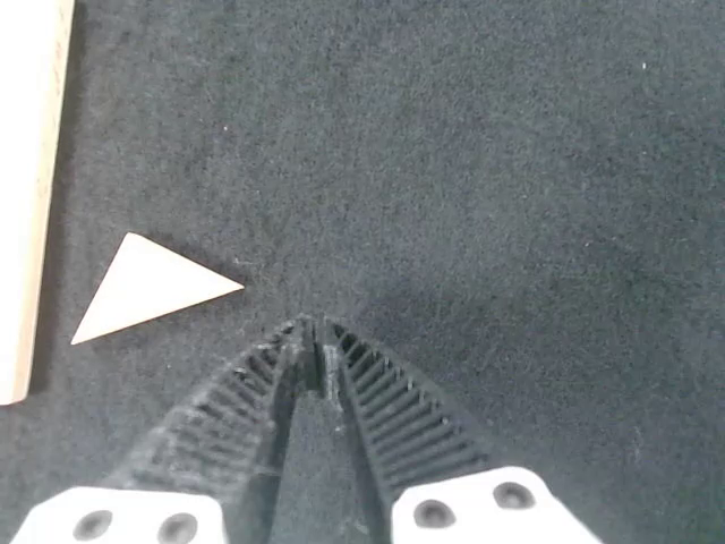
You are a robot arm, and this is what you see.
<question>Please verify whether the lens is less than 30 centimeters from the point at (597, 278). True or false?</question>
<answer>true</answer>
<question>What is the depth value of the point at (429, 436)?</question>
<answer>9 centimeters</answer>
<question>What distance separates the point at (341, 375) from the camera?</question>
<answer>11 centimeters</answer>
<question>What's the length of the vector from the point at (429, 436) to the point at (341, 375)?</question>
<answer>3 centimeters</answer>
